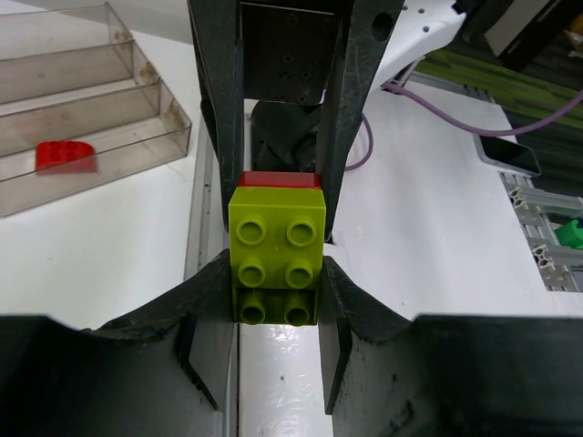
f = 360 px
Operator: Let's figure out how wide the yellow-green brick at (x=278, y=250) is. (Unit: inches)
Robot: roughly 1.2 in
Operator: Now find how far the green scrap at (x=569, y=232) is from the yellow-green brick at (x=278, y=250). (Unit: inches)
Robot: roughly 29.5 in
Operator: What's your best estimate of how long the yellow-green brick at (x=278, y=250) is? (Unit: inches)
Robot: roughly 2.3 in
